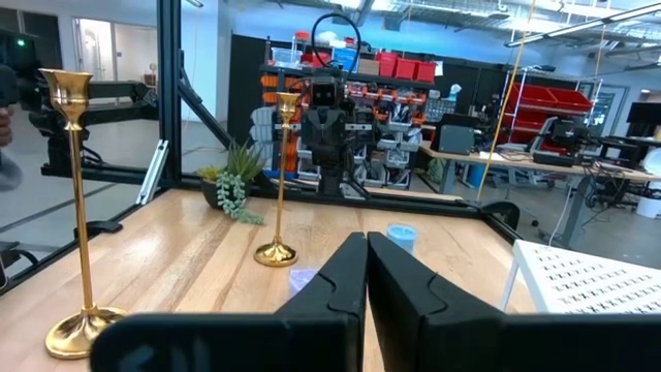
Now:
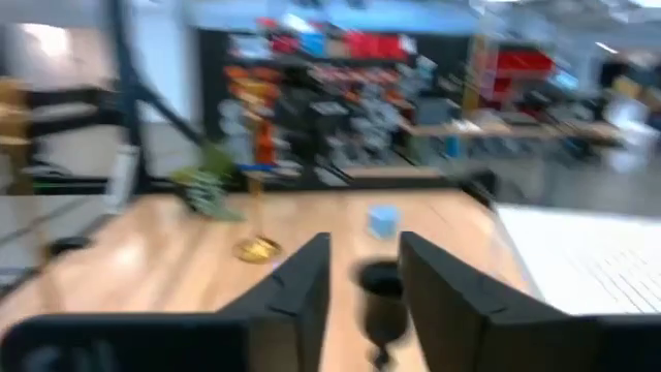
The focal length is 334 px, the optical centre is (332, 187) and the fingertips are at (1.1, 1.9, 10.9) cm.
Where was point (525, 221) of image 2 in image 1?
[546, 260]
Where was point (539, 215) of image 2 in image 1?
[561, 256]
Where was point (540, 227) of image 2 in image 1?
[560, 267]
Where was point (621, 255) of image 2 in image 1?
[641, 306]
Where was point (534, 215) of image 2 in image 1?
[556, 255]
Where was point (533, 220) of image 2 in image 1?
[554, 260]
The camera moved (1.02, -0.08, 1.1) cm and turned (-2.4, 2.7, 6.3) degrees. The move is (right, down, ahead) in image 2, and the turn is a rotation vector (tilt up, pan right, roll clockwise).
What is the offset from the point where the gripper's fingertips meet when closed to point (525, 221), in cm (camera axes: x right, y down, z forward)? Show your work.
In image 1: (546, 260)
Lens distortion: small
Without the rotation = (546, 260) rotated by (2.4, -2.7, -6.3) degrees = (529, 221)
Parallax in x = 529 − 525 = 4 px, too small to triangulate
Estimated depth ≈ 28.7 cm
Right of the camera = (x − centre x) × depth / focal length = (525 − 332) × 28.7 / 334 = 16.6 cm
Down from the camera = (y − centre y) × depth / focal length = (221 − 187) × 28.7 / 334 = 2.9 cm
Offset = (right, down, depth) − fingertips = (16.6, 2.9, 28.7) − (1.1, 1.9, 10.9) = (15.5, 1.0, 17.8) cm
If I closed now, would that point be between the fingertips? no
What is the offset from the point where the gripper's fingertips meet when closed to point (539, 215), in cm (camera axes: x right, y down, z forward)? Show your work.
In image 1: (561, 256)
Lens distortion: small
Without the rotation = (561, 256) rotated by (2.4, -2.7, -6.3) degrees = (542, 216)
Parallax in x = 542 − 539 = 3 px, too small to triangulate
Estimated depth ≈ 30.3 cm
Right of the camera ≈ 19.0 cm
Down from the camera ≈ 2.6 cm
Offset = (right, down, depth) − fingertips = (19.0, 2.6, 30.3) − (1.1, 1.9, 10.9) = (17.9, 0.7, 19.4) cm
If I closed now, would that point be between the fingertips? no
